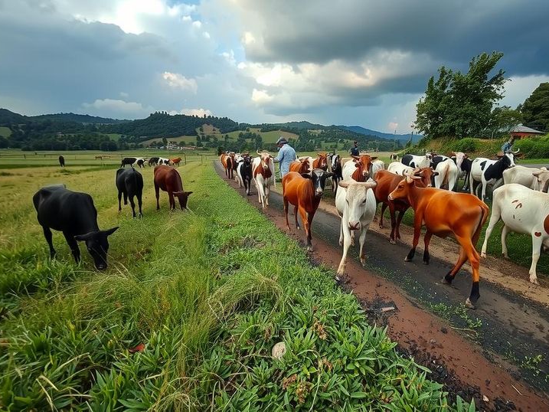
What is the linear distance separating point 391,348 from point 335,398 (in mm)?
823

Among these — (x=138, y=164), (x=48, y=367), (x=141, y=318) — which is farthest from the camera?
(x=138, y=164)

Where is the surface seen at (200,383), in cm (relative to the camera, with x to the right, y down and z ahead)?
(-64, 169, 255)

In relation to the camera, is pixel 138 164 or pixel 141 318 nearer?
pixel 141 318

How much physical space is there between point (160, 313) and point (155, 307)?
13cm

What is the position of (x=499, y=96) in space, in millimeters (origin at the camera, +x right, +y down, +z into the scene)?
(24746, -11953, 22773)

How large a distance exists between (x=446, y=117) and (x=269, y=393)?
3267cm

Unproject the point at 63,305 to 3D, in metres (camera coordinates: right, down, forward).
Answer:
(-2.38, 1.18, 3.49)

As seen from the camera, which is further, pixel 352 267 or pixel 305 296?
pixel 352 267

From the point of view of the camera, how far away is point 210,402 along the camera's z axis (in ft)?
7.95

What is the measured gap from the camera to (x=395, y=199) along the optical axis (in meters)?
5.95

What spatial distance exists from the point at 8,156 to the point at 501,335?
1530 cm

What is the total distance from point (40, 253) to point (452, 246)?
342 inches

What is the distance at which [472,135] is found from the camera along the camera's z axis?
23990 millimetres

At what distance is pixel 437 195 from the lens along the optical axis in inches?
178

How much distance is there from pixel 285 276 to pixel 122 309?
222 centimetres

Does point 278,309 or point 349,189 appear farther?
point 349,189

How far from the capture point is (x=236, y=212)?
9442 mm

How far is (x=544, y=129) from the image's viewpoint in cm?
3333

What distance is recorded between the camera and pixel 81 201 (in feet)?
18.8

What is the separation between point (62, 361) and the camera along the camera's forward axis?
283 centimetres

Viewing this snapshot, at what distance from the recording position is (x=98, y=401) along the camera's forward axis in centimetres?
239

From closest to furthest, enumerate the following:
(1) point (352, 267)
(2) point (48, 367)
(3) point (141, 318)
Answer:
(2) point (48, 367), (3) point (141, 318), (1) point (352, 267)
